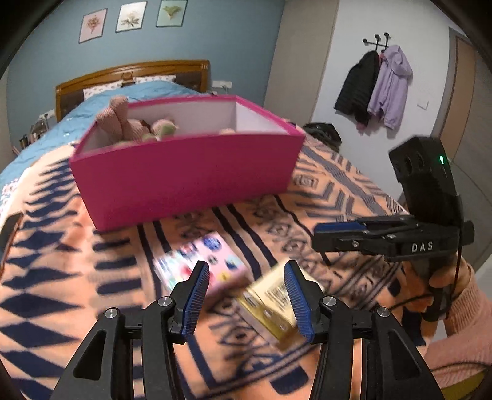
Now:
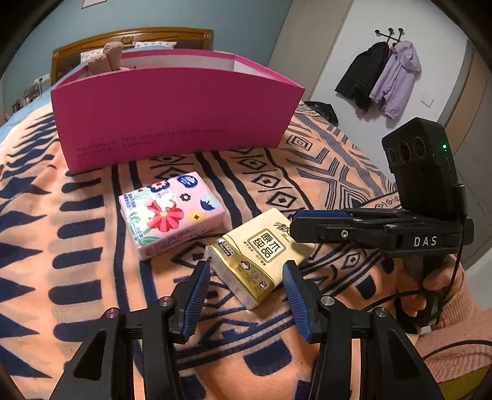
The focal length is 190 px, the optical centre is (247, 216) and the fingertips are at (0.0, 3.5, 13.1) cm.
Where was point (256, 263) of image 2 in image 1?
[276, 311]
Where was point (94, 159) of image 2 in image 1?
[119, 219]
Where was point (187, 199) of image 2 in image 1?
[215, 263]
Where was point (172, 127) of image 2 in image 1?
[188, 188]
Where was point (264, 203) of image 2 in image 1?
[279, 251]
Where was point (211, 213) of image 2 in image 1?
[236, 272]
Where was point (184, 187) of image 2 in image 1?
[211, 251]
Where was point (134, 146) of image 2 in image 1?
[155, 206]
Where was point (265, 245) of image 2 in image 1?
[282, 293]
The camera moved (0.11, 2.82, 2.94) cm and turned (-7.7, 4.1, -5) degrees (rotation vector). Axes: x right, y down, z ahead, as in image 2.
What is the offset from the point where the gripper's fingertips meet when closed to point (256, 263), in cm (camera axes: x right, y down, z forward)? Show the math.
Match in image 1: (276, 311)
Lens distortion: too large to triangulate
Estimated depth: about 12.4 cm
Right of the camera = (x - centre x) * depth / focal length = (256 - 247) * 12.4 / 190 = 0.6 cm
Down from the camera = (y - centre y) * depth / focal length = (263 - 216) * 12.4 / 190 = 3.1 cm
Offset = (right, down, depth) - fingertips = (0.6, 3.1, 12.4) - (0.0, 3.5, 13.1) = (0.6, -0.4, -0.7) cm
If I closed now, would that point be between the fingertips? yes
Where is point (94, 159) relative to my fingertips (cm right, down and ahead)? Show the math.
Match in image 1: (119, 219)
Lens distortion: too large to triangulate
Estimated depth: about 15.0 cm
Right of the camera: about -16.7 cm
Down from the camera: about -6.2 cm
Offset = (right, down, depth) - fingertips = (-16.7, -6.2, 15.0) - (0.0, 3.5, 13.1) = (-16.7, -9.7, 1.9) cm
If I closed now, would that point be between the fingertips? no
